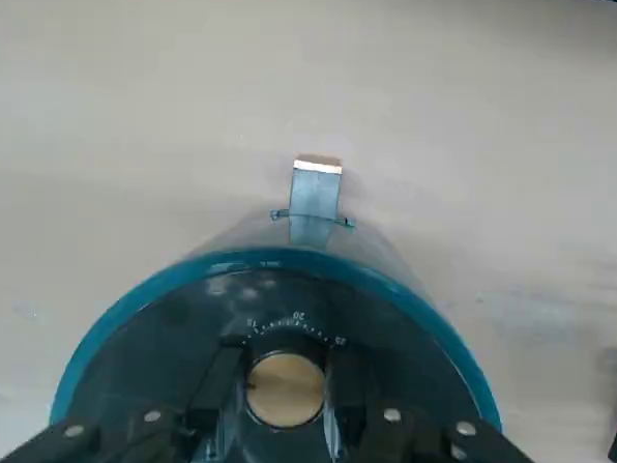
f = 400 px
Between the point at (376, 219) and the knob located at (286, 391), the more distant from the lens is the point at (376, 219).
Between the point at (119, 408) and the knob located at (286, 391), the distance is 82 millimeters.
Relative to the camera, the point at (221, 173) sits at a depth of 430 millimeters.
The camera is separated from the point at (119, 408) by 178 millimeters.
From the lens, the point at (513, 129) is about 408 millimeters away.
